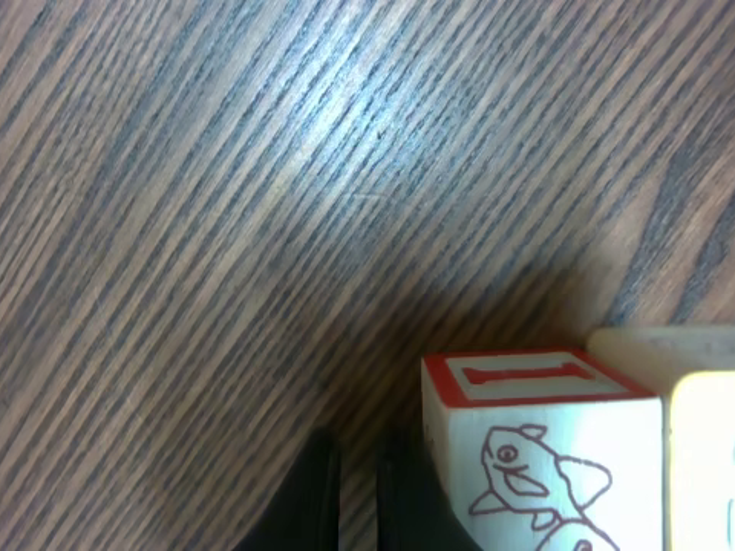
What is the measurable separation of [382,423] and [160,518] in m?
0.053

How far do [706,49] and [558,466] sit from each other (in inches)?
3.06

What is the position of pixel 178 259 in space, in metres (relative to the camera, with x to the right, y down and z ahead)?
(-0.038, -0.003, 0.099)

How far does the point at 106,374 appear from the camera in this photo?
102 mm

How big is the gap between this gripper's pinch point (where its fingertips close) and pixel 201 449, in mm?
32

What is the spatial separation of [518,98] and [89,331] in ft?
0.318

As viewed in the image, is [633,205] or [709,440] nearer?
[709,440]

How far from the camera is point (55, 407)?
0.340 ft

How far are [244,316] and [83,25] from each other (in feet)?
0.216

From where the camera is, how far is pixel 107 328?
0.332 feet

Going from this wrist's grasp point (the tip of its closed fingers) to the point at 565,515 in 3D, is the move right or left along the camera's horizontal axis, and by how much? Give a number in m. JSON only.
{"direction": "right", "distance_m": 0.031}

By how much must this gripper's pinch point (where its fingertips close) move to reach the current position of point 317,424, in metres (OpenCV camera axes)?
(-0.006, -0.004, 0.005)

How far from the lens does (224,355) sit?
10.0 cm

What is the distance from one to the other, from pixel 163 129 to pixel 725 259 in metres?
0.109

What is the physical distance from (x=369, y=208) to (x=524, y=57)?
0.129 feet

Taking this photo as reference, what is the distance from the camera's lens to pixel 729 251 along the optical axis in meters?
0.092

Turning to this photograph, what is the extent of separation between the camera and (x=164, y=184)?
9.8cm

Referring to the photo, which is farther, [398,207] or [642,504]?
[398,207]

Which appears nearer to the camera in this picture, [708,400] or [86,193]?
[708,400]

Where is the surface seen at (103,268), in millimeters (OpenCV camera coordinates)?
(-54, -1, 100)

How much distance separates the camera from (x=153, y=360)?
0.101 metres

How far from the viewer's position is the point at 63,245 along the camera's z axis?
10.0cm

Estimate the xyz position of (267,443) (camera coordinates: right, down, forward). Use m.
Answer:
(-0.021, 0.034, 0.101)

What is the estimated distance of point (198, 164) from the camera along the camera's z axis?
0.097 m
